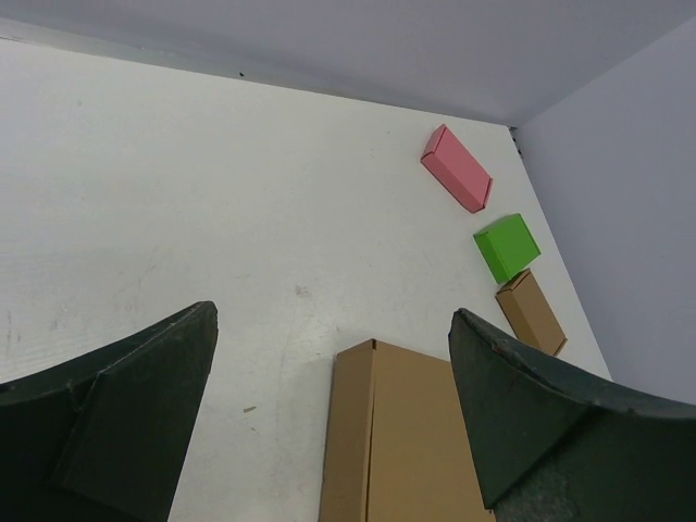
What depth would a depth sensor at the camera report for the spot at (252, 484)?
0.36 m.
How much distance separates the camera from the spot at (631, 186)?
0.79 m.
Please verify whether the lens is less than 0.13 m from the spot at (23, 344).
No.
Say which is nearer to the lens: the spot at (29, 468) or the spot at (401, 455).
The spot at (29, 468).
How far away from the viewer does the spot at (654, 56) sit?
0.74 m.
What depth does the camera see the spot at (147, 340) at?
0.11 m.
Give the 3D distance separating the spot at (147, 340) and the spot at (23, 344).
0.26 m.
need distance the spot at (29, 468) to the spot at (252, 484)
0.33 m.
